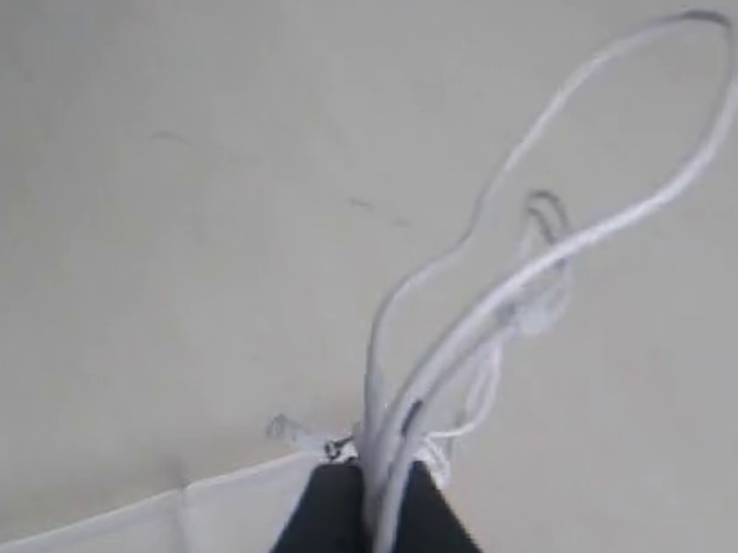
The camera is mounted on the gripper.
distance from camera to point column 102, row 257: 46.2 cm
point column 735, row 224 or point column 315, row 450 farther away: point column 735, row 224
lens-to-point column 704, row 241 distance: 45.0 cm
